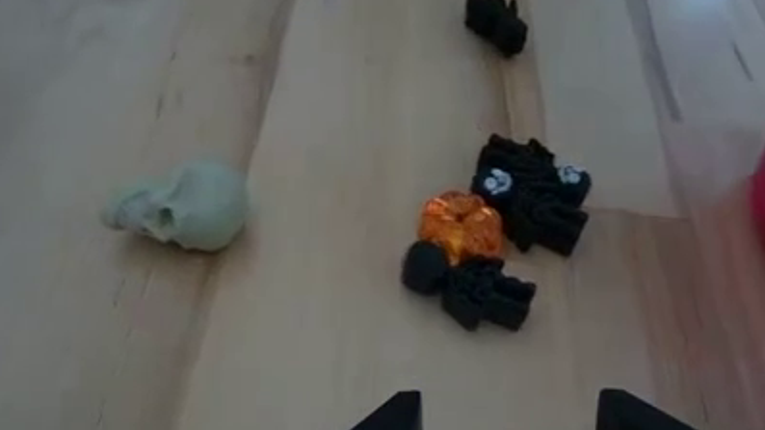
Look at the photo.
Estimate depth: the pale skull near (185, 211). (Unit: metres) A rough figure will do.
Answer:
0.15 m
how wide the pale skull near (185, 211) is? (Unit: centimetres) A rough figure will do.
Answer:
2 cm
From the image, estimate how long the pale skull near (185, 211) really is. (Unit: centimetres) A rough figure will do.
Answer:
3 cm
